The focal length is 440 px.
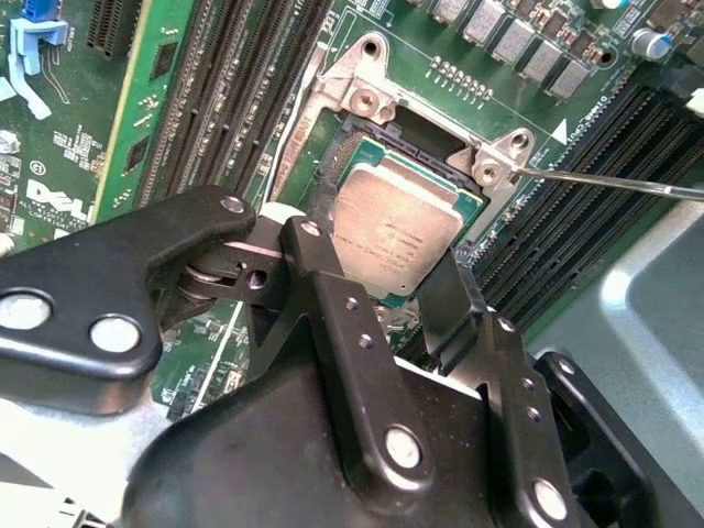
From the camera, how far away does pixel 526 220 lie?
0.154 m

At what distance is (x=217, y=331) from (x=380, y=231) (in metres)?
0.091

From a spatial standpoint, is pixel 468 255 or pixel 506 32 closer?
pixel 506 32

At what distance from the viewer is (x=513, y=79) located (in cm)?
13.1

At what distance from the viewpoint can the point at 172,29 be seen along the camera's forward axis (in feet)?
0.366

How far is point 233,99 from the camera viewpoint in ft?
0.437

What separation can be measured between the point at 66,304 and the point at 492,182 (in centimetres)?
12.3

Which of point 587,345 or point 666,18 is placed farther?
point 587,345

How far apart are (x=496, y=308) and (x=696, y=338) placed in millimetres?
65

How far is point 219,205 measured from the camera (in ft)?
0.337

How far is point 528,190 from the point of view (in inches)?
5.92

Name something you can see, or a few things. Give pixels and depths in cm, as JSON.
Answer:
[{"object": "thin locking lever", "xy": [616, 182], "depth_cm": 10.6}, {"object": "cpu", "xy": [396, 220], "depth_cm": 14.1}]

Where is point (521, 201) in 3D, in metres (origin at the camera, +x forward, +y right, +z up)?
(0.152, 0.060, 0.021)

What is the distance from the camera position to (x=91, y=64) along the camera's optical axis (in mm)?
130

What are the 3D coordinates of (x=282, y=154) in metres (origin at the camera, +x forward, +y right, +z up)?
(0.143, -0.023, 0.035)

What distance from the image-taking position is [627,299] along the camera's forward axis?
0.526ft

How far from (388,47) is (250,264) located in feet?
0.247
